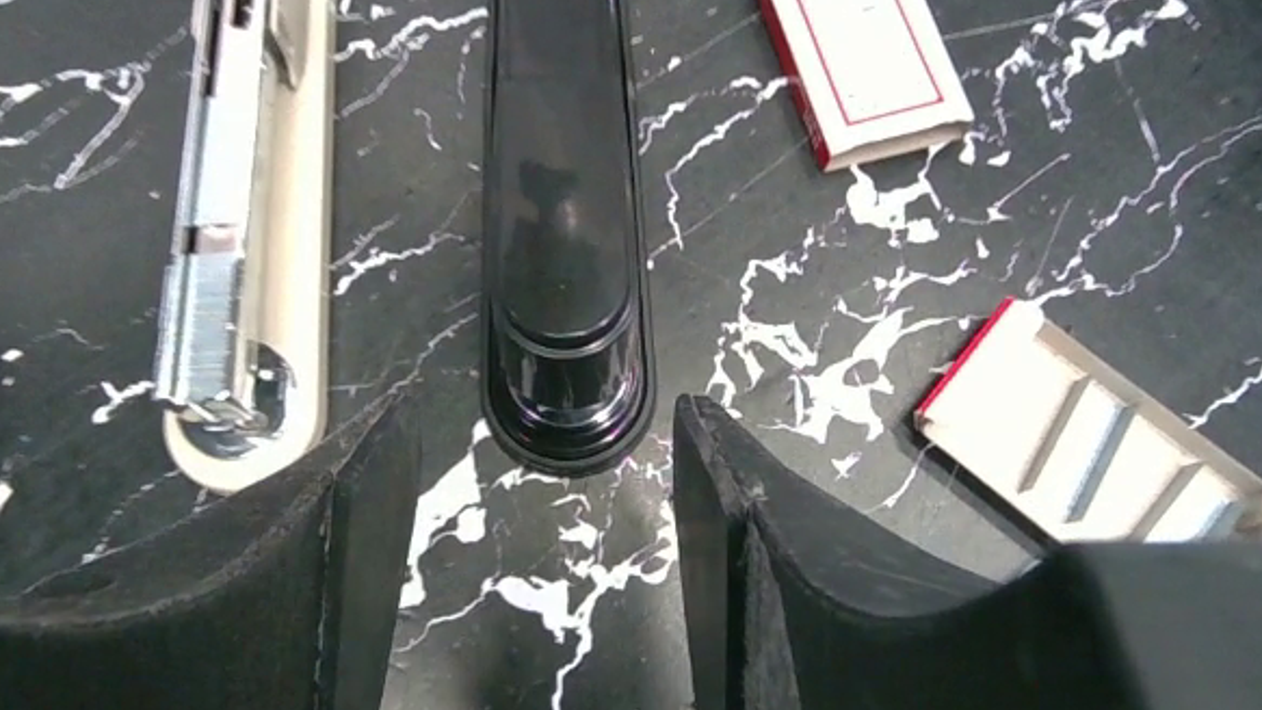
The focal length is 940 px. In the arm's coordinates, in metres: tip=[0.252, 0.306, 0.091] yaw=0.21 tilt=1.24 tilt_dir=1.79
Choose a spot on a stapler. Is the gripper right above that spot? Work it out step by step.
Stapler: at (241, 347)
Spot straight below the gripper: (564, 496)
Offset right in the image ≈ -0.069 m
Offset up in the image ≈ 0.028 m
Image right, in the arm's axes = (cos(yaw), sin(yaw)) = (cos(0.21), sin(0.21)) = (0.978, 0.208)
Image up, in the arm's axes = (-sin(yaw), cos(yaw)) = (-0.208, 0.978)
Move = offset right * image right + offset up * image up = -0.069 * (0.978, 0.208) + 0.028 * (-0.208, 0.978) = (-0.073, 0.013) m
Target = tip + move = (0.252, 0.306) + (-0.073, 0.013) = (0.179, 0.319) m
Distance to move = sqrt((-0.073)^2 + 0.013^2) = 0.074 m
Lined up (within 0.02 m)? 0.074 >= 0.02, so no
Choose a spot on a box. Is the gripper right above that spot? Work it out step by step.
Box: at (847, 14)
Spot straight below the gripper: (564, 496)
Offset right in the image ≈ 0.075 m
Offset up in the image ≈ 0.123 m
Image right, in the arm's axes = (cos(yaw), sin(yaw)) = (cos(0.21), sin(0.21)) = (0.978, 0.208)
Image up, in the arm's axes = (-sin(yaw), cos(yaw)) = (-0.208, 0.978)
Move = offset right * image right + offset up * image up = 0.075 * (0.978, 0.208) + 0.123 * (-0.208, 0.978) = (0.048, 0.136) m
Target = tip + move = (0.252, 0.306) + (0.048, 0.136) = (0.300, 0.442) m
Distance to move = sqrt(0.048^2 + 0.136^2) = 0.144 m
Lined up (within 0.02 m)? 0.144 >= 0.02, so no
